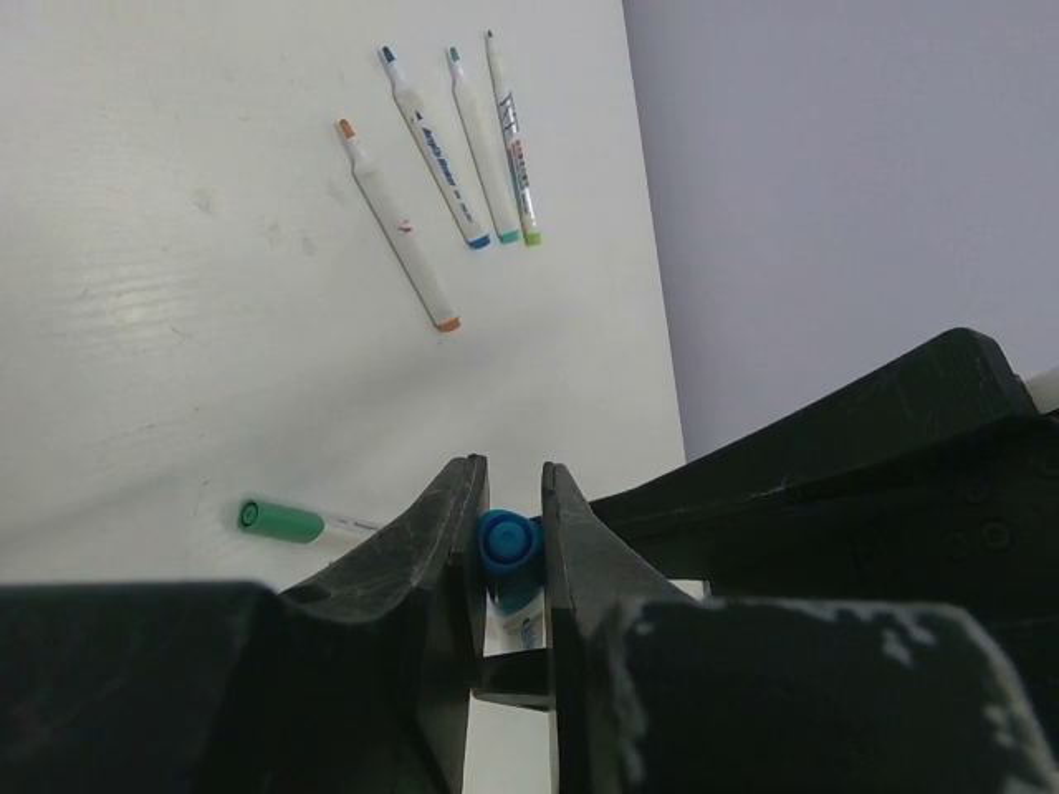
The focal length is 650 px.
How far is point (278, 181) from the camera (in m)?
0.255
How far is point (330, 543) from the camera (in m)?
0.268
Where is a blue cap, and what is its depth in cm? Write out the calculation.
Position in the image: (508, 538)
Opposite edges: (510, 511), (510, 574)
Apparent span = 574 - 511 = 63 px
Physical span ~ 1.1 cm
Depth = focal length * physical span / apparent span = 650 * 1.1 / 63 = 11.3 cm
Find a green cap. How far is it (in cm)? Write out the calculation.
Position in the image: (292, 525)
Opposite edges: (241, 514), (321, 531)
Apparent span = sqrt((321 - 241)**2 + (531 - 514)**2) = 82 px
Physical span ~ 3.2 cm
Depth = focal length * physical span / apparent span = 650 * 3.2 / 82 = 25.4 cm
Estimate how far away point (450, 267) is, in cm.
35.4
